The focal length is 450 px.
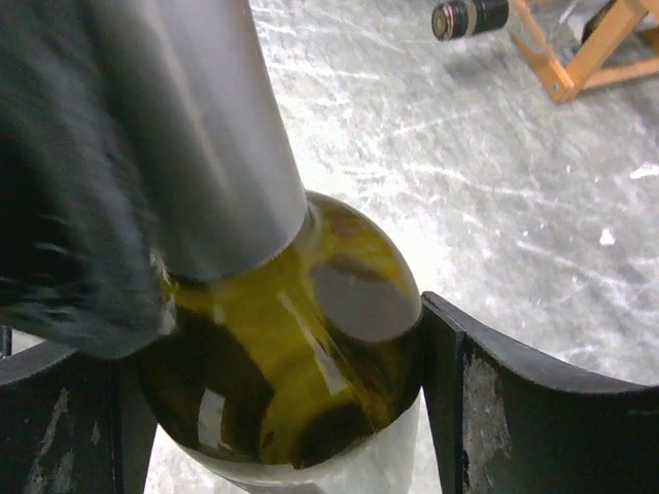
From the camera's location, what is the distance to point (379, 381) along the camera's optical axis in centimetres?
10.2

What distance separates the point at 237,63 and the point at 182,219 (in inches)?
1.05

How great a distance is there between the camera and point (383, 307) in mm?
107

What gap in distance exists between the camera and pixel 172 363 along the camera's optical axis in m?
0.091

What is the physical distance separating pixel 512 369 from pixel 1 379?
87mm

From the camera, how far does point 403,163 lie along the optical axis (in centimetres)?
36.2

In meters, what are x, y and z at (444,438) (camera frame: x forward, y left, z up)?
(0.120, -0.030, -0.051)

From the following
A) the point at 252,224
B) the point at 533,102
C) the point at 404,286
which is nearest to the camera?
the point at 252,224

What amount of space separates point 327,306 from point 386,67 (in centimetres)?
35.6

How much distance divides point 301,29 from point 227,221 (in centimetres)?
39.6

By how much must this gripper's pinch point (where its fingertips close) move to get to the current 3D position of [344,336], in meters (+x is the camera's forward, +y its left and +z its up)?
(-0.051, -0.014, -0.001)

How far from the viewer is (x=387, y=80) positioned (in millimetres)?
396

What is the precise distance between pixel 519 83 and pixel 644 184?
132 millimetres

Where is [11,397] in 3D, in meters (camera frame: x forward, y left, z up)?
(0.066, 0.048, -0.023)

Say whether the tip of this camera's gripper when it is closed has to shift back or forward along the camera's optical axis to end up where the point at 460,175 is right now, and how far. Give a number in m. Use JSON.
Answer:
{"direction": "forward", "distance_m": 0.211}

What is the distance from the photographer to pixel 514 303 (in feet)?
1.046

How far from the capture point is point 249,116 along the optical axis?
6.9cm

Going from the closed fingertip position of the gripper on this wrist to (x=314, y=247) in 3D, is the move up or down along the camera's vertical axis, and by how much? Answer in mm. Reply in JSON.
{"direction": "up", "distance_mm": 18}

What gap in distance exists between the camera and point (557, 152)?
37.2 cm

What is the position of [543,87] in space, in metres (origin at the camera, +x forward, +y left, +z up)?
(0.400, -0.190, 0.141)

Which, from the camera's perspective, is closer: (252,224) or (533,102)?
(252,224)

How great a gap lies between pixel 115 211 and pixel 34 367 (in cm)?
4.9

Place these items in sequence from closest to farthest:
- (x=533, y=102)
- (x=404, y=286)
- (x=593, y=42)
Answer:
(x=404, y=286) < (x=593, y=42) < (x=533, y=102)

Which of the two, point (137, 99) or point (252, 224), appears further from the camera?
point (252, 224)

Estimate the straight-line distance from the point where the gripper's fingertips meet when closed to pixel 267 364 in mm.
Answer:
59

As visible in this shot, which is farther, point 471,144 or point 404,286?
point 471,144

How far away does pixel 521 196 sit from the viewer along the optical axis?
13.94 inches
